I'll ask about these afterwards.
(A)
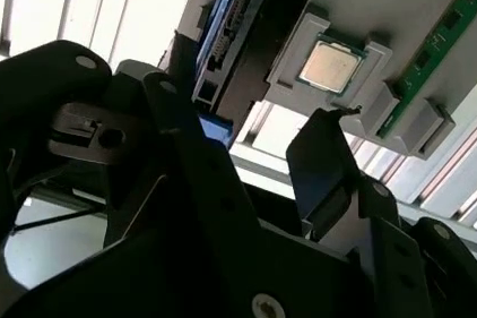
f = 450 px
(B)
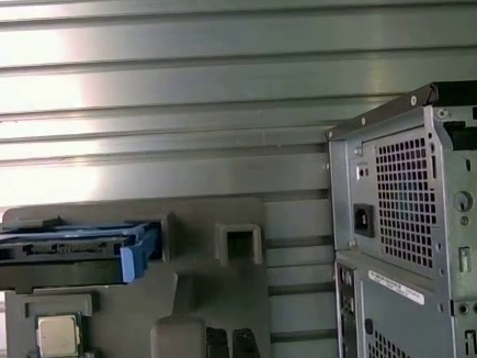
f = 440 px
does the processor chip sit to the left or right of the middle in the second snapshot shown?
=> left
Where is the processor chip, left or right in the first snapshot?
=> right
